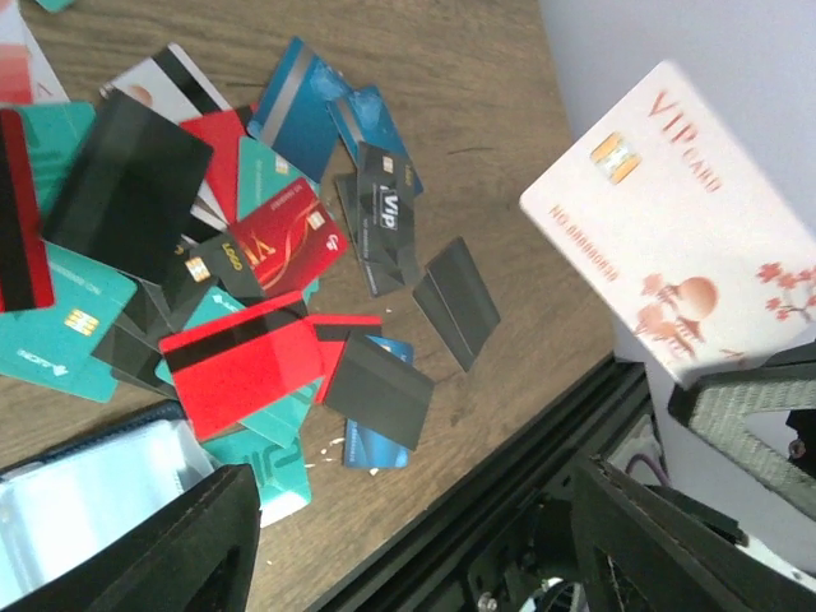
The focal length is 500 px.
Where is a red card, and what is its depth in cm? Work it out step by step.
Position in the image: (233, 364)
Edge pixels: (178, 391), (315, 338)
Span in the image = sqrt((315 - 178)^2 + (391 - 338)^2) = 147 px
Physical span ≈ 8.2 cm
Depth = focal length * physical span / span in the image = 500 * 8.2 / 147 = 27.9 cm
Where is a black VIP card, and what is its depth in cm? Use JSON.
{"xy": [120, 213], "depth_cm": 23.4}
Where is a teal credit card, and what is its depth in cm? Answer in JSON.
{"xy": [284, 491], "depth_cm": 28.1}
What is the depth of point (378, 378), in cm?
33.5
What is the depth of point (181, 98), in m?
0.26
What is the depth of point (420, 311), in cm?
37.4
